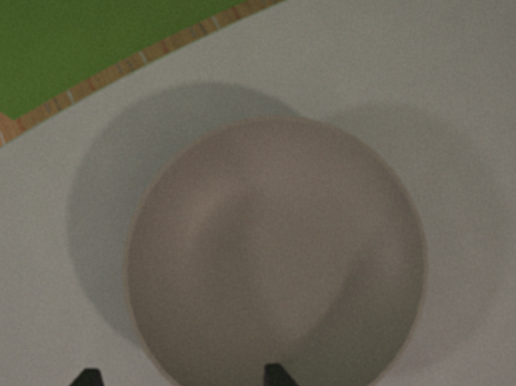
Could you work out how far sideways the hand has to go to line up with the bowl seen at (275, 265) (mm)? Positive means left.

-51

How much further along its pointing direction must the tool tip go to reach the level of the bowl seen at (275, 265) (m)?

0.159

